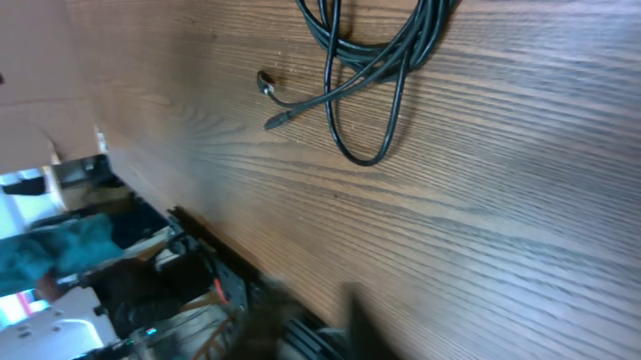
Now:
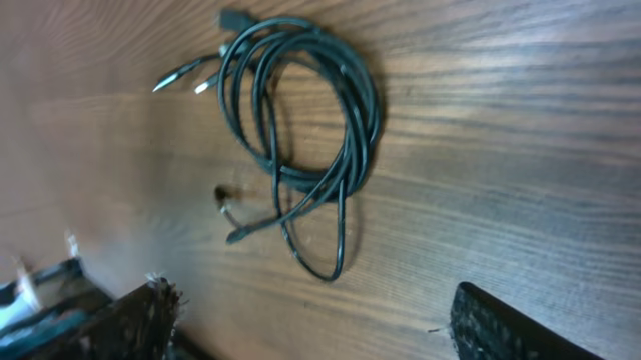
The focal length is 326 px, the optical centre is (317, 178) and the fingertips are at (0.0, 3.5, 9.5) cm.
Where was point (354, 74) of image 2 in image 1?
out of view
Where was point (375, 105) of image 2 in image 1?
out of view
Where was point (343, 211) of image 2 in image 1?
[401, 86]
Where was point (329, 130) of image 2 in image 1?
[398, 0]
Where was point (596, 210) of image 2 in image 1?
out of view
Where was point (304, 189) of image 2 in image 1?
[359, 65]
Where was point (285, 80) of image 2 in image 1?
out of view
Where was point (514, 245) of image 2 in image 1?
[586, 126]
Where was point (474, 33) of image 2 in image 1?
out of view
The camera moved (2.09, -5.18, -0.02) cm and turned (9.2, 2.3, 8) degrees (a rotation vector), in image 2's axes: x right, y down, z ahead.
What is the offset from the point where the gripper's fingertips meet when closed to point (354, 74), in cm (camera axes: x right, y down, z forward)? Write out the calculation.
Match in image 1: out of view, so can't triangulate
Estimated depth ≈ 18.0 cm
Right of the camera = (x − centre x) × depth / focal length = (354 − 317) × 18.0 / 326 = 2.0 cm
Down from the camera = (y − centre y) × depth / focal length = (74 − 178) × 18.0 / 326 = -5.7 cm
Offset = (right, down, depth) − fingertips = (2.0, -5.7, 18.0) − (0.0, 3.5, 9.5) = (2.0, -9.2, 8.5) cm
Between the fingers? no
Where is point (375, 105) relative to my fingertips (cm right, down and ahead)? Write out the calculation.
Match in image 1: out of view, so can't triangulate
Estimated depth ≈ 17.9 cm
Right of the camera = (x − centre x) × depth / focal length = (375 − 317) × 17.9 / 326 = 3.2 cm
Down from the camera = (y − centre y) × depth / focal length = (105 − 178) × 17.9 / 326 = -4.0 cm
Offset = (right, down, depth) − fingertips = (3.2, -4.0, 17.9) − (0.0, 3.5, 9.5) = (3.2, -7.5, 8.4) cm
Between the fingers? no
